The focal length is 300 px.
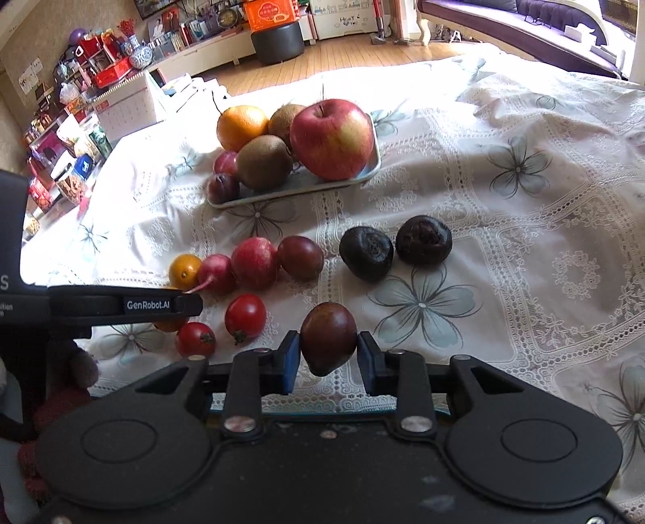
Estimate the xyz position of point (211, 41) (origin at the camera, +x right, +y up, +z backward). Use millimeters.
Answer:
(-1051, 1967, -1953)

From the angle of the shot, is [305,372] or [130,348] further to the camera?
[130,348]

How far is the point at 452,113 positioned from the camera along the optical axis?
31.1 centimetres

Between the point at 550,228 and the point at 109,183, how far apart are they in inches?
22.00

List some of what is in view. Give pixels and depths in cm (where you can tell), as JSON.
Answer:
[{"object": "dark plum", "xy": [329, 337], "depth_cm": 12.5}, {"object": "lace tablecloth", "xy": [524, 250]}]

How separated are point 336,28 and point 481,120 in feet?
8.502

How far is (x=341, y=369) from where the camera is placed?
0.196m

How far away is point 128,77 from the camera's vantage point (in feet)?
6.838

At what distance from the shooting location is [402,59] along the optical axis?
159.1 cm

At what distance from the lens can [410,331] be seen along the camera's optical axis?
19.3 centimetres

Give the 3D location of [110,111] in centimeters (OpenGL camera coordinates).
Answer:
(-69.1, 48.2, -65.8)

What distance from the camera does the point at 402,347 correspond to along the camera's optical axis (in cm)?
18.3

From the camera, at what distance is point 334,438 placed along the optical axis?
53mm

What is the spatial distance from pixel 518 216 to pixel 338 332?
0.206 m

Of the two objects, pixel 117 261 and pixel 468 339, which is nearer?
pixel 468 339

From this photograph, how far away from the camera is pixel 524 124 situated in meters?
0.254

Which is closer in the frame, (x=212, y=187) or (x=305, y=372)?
(x=305, y=372)

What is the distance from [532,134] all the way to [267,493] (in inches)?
14.16
